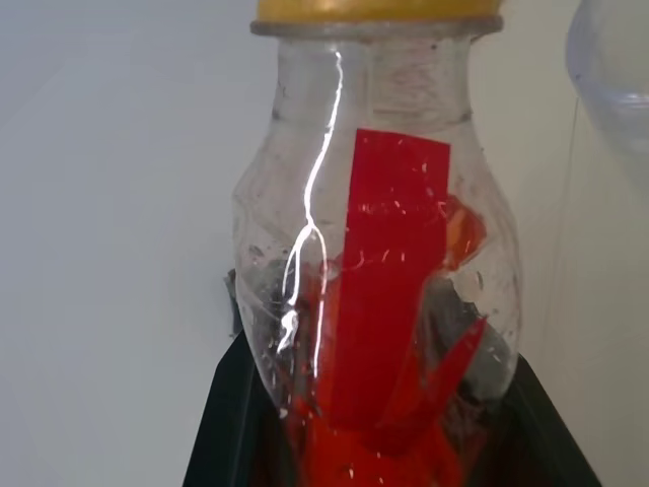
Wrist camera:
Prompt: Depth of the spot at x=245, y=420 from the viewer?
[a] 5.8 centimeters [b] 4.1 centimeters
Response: [a] 5.8 centimeters

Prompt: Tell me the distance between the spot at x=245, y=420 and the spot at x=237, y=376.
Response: 0.8 centimeters

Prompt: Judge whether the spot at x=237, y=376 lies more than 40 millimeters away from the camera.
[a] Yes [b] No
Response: [a] Yes

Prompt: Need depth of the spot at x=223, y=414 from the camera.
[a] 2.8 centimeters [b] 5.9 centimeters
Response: [b] 5.9 centimeters

